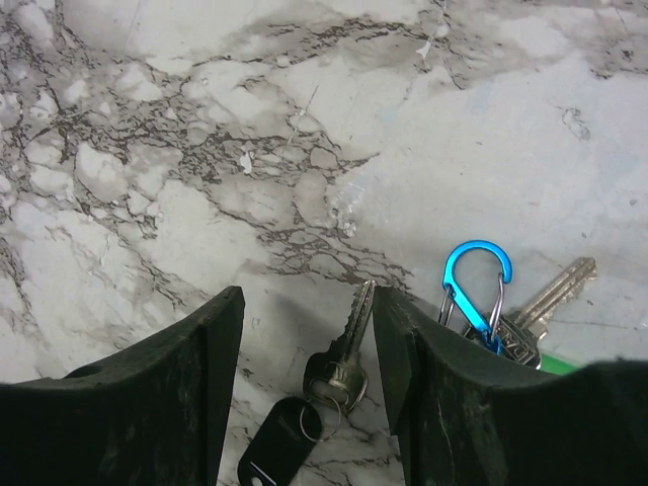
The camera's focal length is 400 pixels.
If the arm slides the blue metal carabiner near (476, 279) to the left in the image, does that move it toward or away from the silver metal key near (351, 339)?
Toward.
The silver metal key near (351, 339) is not as close as the blue metal carabiner near (476, 279) to which side edge of the photo, right or left?
Right.
